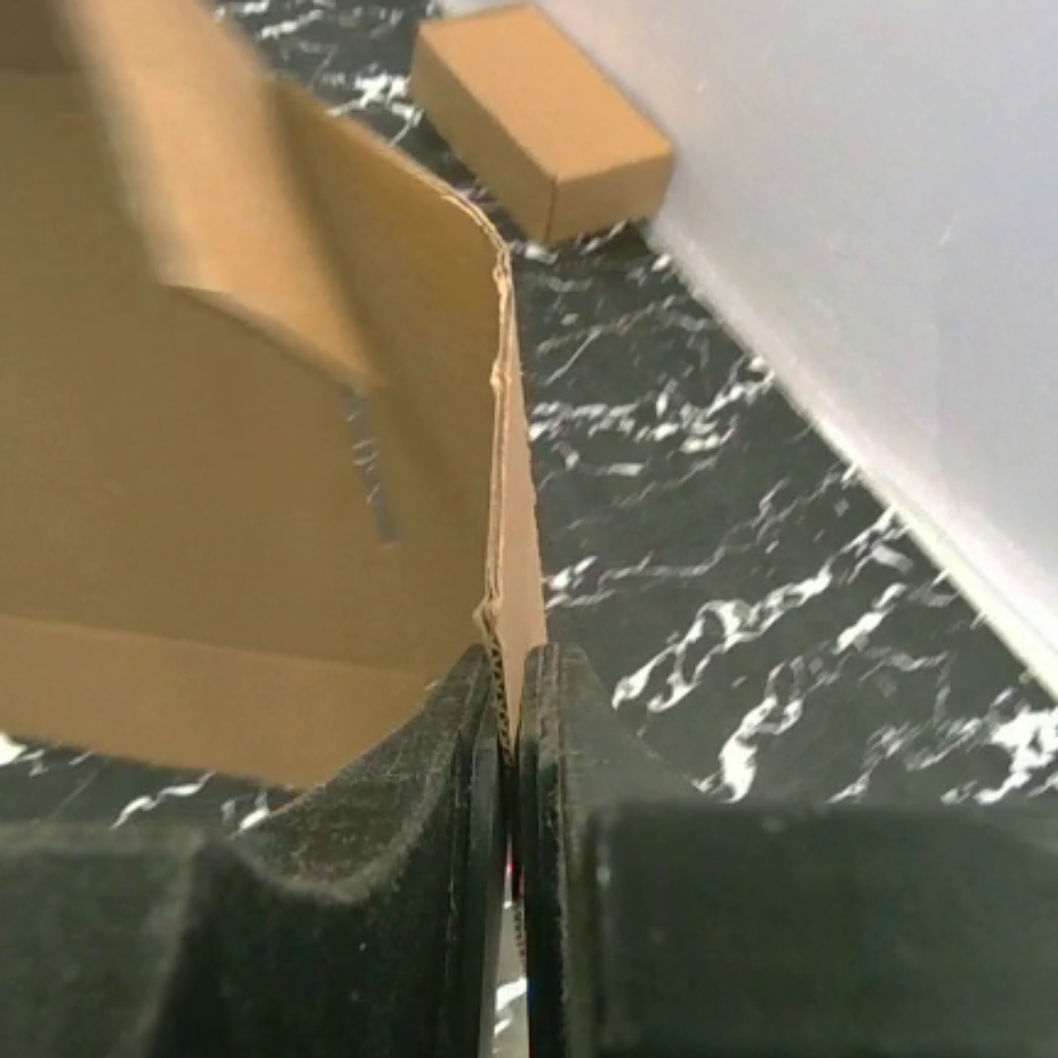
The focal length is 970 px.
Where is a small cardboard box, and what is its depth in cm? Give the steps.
Location: (540, 123)
Endpoints: (474, 173), (599, 66)
Apparent size = sqrt((599 - 474)**2 + (173 - 66)**2) = 165 px
True size ~ 11.4 cm
Depth = focal length * true size / apparent size = 970 * 11.4 / 165 = 67.0 cm
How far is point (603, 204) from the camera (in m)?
0.625
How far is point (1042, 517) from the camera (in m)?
0.508
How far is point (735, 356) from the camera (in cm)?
59.9
